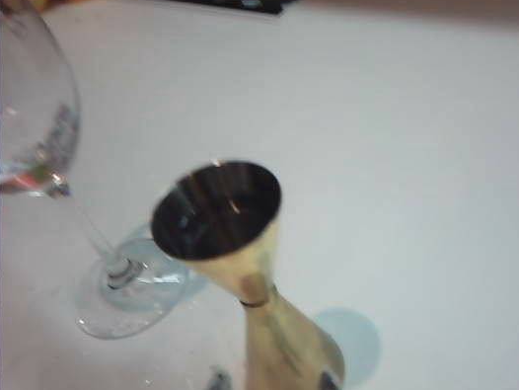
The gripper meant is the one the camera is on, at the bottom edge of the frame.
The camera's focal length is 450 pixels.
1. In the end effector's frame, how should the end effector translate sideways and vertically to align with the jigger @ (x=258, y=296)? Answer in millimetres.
left 14 mm; down 34 mm
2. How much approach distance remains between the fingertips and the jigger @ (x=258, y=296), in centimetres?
around 6.1 cm
